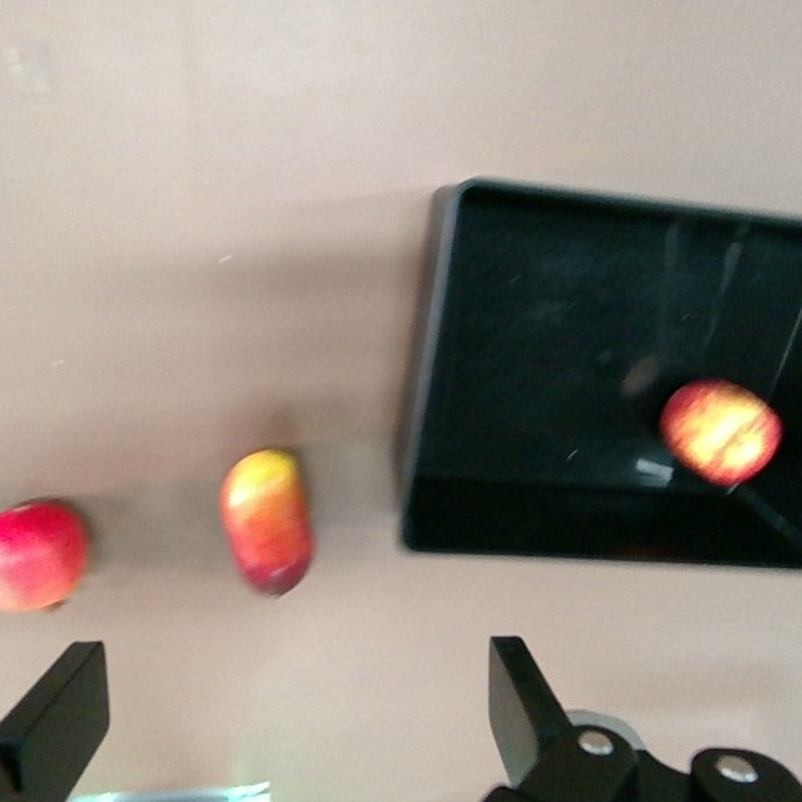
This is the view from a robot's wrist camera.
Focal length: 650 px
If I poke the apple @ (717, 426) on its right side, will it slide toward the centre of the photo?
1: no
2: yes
2
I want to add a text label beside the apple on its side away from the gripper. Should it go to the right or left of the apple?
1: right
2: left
1
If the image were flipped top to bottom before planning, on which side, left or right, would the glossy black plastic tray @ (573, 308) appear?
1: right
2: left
1
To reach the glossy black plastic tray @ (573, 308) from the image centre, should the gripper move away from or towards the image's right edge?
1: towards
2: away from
1
